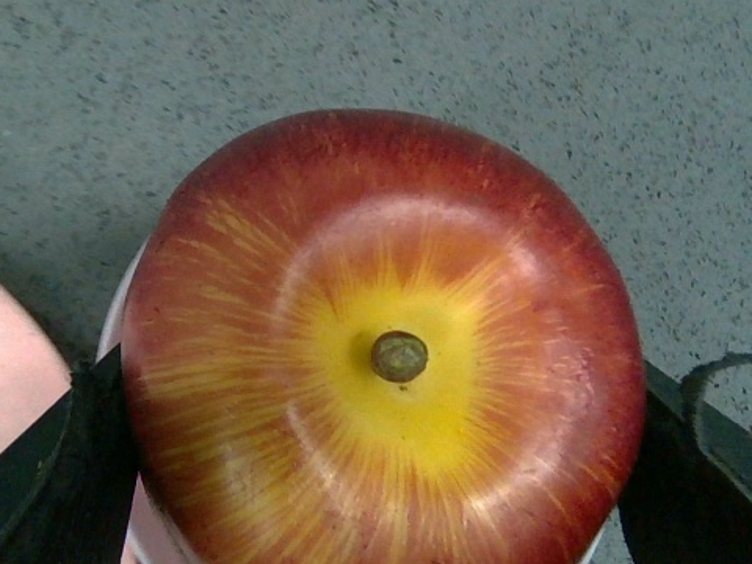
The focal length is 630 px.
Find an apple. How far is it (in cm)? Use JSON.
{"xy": [381, 351], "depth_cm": 7.5}
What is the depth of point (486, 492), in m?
0.072
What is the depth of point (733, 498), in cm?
6.7
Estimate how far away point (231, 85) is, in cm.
20.9
